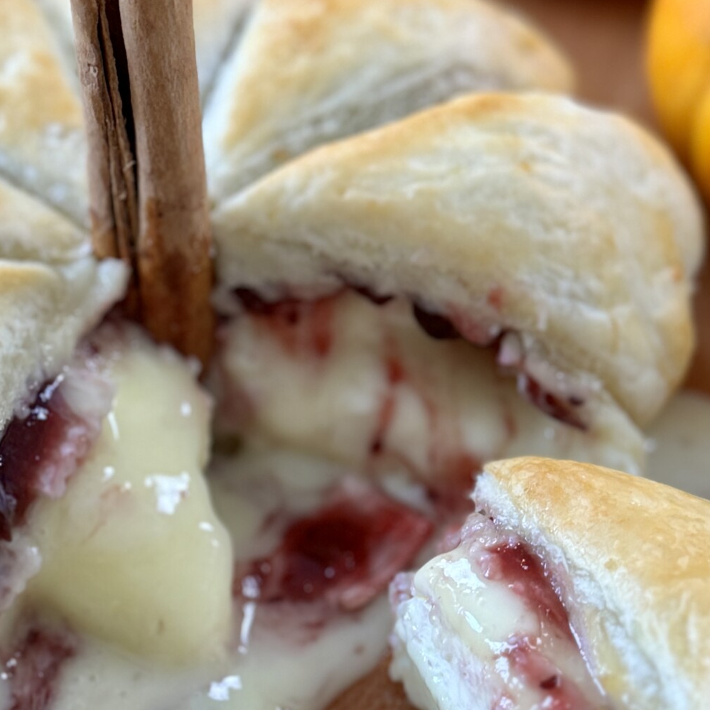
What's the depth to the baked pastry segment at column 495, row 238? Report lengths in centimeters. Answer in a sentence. Relative to the camera, the baked pastry segment at column 495, row 238 sits at a depth of 31.2 centimetres.
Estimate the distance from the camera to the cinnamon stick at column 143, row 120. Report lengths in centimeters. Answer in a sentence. The photo places the cinnamon stick at column 143, row 120 at a depth of 29.8 centimetres.
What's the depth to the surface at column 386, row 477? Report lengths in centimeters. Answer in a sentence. The surface at column 386, row 477 sits 32.5 centimetres from the camera.
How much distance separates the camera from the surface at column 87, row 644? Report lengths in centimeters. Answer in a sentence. The z-distance from the camera to the surface at column 87, row 644 is 30.7 centimetres.
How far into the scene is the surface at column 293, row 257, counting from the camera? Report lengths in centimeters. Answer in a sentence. In camera coordinates, the surface at column 293, row 257 has a depth of 31.8 centimetres.
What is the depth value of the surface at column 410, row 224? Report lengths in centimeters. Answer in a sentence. The surface at column 410, row 224 appears at a camera distance of 31.1 centimetres.
